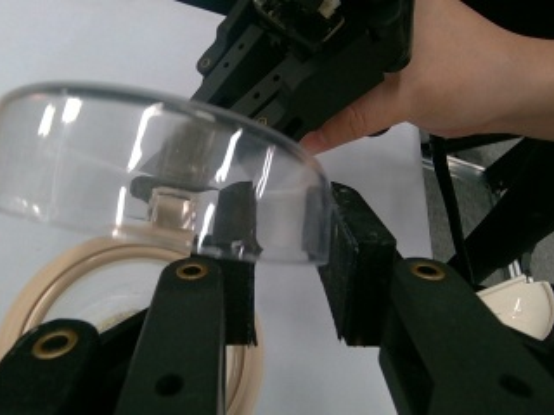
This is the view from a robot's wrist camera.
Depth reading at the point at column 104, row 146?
6.3 cm
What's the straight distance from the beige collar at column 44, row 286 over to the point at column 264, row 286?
15.3 cm
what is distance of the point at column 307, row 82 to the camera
13.8 cm
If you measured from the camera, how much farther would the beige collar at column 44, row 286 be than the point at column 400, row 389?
2.7 cm
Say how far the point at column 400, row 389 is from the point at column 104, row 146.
6.7 cm
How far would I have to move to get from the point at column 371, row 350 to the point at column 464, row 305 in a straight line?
18.4 cm
